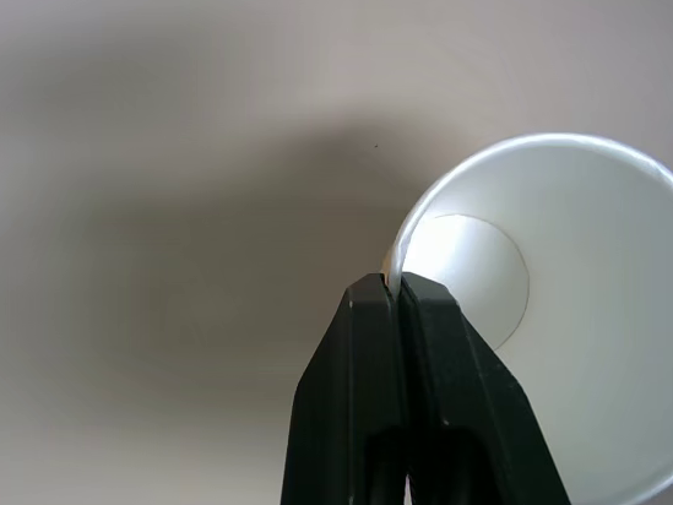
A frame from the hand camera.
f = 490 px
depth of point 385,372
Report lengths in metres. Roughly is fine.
~0.07 m.
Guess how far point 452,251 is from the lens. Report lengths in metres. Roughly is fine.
~0.15 m.
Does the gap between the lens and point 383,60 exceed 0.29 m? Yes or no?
No.
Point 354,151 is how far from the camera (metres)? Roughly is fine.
~0.18 m.
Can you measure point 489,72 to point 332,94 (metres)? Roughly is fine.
~0.06 m.
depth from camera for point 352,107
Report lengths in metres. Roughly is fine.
~0.18 m.
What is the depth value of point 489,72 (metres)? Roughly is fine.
~0.18 m.
